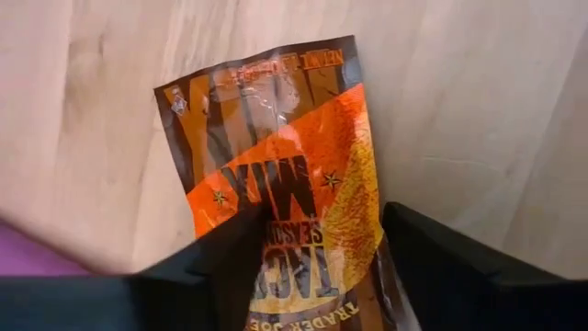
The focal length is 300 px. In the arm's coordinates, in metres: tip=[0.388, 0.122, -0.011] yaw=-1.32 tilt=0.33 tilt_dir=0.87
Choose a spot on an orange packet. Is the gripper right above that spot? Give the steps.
Orange packet: at (277, 175)
Spot straight below the gripper: (324, 220)
Offset right in the image ~ -0.013 m
Offset up in the image ~ 0.019 m
Image right, in the arm's axes = (cos(yaw), sin(yaw)) = (cos(-1.32), sin(-1.32)) = (0.248, -0.969)
Image up, in the arm's axes = (-sin(yaw), cos(yaw)) = (0.969, 0.248)
Move = offset right * image right + offset up * image up = -0.013 * (0.248, -0.969) + 0.019 * (0.969, 0.248) = (0.015, 0.017) m
New position = tip + move = (0.388, 0.122) + (0.015, 0.017) = (0.403, 0.139) m
Length of the move = sqrt(0.015**2 + 0.017**2) = 0.023 m
Lined up (within 0.02 m)? 0.023 >= 0.02, so no
